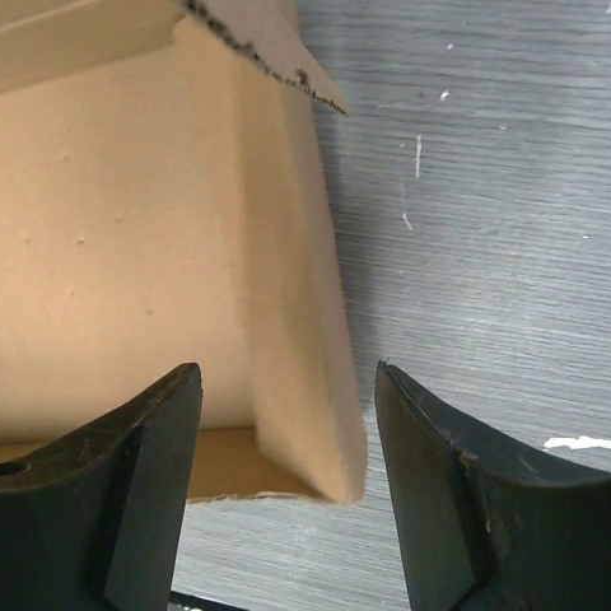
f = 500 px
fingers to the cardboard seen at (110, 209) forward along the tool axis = 104 millimetres
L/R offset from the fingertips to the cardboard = left 82 millimetres
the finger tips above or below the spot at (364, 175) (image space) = below
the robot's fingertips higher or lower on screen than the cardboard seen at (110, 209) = lower
